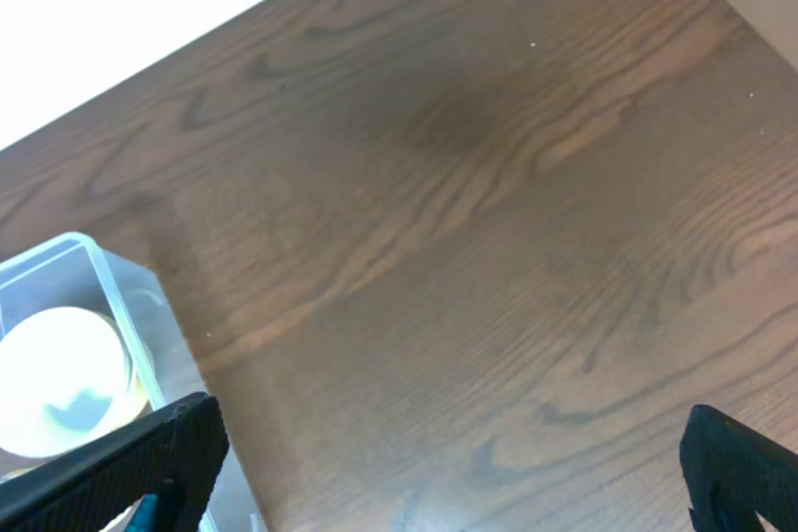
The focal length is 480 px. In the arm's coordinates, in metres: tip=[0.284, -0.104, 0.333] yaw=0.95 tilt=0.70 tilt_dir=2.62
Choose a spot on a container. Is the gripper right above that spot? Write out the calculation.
Container: pixel (64, 274)
Going straight down, the gripper lands at: (478, 404)
Offset right in the picture ~ -0.349 m
Offset up in the picture ~ 0.105 m
Picture right, in the arm's axes = (cos(yaw), sin(yaw)) = (cos(0.95), sin(0.95)) = (0.582, 0.813)
Picture up, in the arm's axes = (-sin(yaw), cos(yaw)) = (-0.813, 0.582)
Move = offset right * picture right + offset up * picture up = -0.349 * (0.582, 0.813) + 0.105 * (-0.813, 0.582) = (-0.288, -0.223) m
New position = tip + move = (0.284, -0.104) + (-0.288, -0.223) = (-0.004, -0.327) m
Distance to move = sqrt((-0.288)**2 + (-0.223)**2) = 0.364 m
Lined up (within 0.02 m)? 0.364 >= 0.02, so no
